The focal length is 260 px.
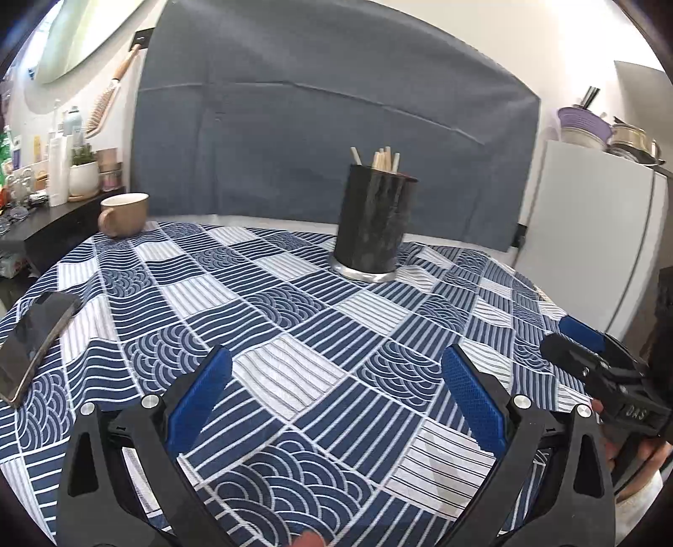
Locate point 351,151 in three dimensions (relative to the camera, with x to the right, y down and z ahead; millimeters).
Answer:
(35, -279, 544)

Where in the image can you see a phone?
(34,341)

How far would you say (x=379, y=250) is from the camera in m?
0.375

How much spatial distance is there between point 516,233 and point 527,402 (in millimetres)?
947

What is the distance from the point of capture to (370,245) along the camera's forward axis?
0.371 meters

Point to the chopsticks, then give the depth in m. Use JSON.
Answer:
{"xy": [381, 158], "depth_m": 0.406}

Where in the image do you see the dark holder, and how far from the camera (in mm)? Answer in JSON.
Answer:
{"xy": [374, 223], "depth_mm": 358}

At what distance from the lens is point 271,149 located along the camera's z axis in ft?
1.654

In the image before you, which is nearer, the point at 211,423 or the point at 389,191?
the point at 211,423

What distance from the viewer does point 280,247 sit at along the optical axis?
445 millimetres

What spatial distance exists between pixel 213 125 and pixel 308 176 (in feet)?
0.813

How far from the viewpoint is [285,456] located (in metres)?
0.133

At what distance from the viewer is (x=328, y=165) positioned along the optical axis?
550 millimetres

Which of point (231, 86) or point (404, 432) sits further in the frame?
point (231, 86)

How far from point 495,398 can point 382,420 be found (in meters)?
0.126

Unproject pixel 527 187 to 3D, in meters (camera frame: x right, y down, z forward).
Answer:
(0.680, -0.307, 0.698)

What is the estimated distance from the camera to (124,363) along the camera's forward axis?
0.153 meters

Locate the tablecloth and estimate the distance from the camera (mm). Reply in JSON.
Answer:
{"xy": [295, 303], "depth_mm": 299}

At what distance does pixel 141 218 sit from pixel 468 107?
82.3cm

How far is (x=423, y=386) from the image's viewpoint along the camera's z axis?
0.694ft

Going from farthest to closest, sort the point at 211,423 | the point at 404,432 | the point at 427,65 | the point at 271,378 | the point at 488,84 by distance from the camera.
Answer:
1. the point at 488,84
2. the point at 427,65
3. the point at 271,378
4. the point at 404,432
5. the point at 211,423
